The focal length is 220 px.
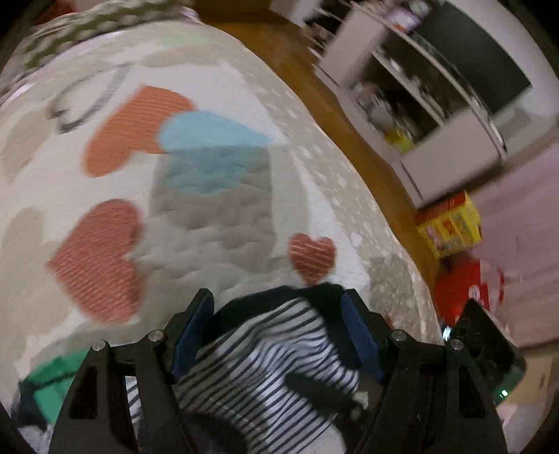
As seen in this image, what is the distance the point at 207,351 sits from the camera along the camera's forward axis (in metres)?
0.108

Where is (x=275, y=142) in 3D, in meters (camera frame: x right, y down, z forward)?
(-0.001, -0.084, 0.184)

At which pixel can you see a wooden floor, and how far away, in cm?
(333, 116), 109.9 cm

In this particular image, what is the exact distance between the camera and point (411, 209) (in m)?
1.075

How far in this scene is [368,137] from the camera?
1106 mm

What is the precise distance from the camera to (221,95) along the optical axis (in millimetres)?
175

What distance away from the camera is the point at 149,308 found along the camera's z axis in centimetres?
11.4

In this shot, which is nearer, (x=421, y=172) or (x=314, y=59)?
(x=421, y=172)

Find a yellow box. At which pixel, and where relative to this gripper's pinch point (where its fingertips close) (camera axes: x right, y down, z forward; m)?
(451, 227), offset (0.908, -0.073, 0.720)

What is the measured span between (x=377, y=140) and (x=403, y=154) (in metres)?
0.176

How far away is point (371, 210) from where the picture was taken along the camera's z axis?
0.221m

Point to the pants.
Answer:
(266, 363)

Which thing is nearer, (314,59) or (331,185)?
(331,185)

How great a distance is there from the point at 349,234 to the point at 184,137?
0.547 feet

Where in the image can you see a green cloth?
(52, 381)

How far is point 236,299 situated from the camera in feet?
0.436

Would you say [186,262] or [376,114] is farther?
[376,114]

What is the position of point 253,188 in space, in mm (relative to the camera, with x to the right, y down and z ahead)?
(-18, -36, 164)

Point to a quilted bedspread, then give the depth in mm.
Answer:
(217, 217), 148 mm

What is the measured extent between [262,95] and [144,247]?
189 millimetres

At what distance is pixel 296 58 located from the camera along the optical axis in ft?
4.127
